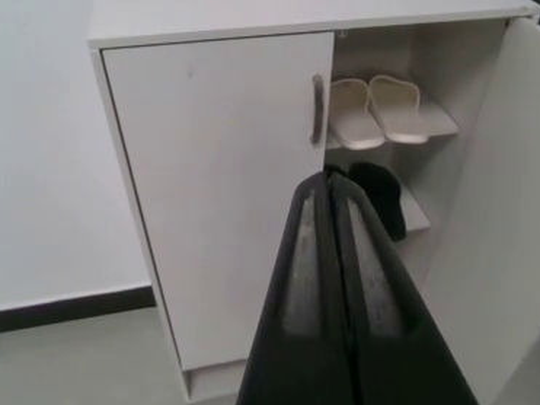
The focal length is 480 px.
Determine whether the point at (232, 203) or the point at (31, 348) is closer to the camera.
The point at (232, 203).
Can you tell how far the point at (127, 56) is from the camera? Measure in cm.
43.7 centimetres.
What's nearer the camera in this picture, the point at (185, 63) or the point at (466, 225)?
The point at (185, 63).
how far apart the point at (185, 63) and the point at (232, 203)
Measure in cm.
18.9 centimetres.
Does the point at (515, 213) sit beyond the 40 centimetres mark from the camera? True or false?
True.
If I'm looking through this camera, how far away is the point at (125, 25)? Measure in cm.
43.9 centimetres.
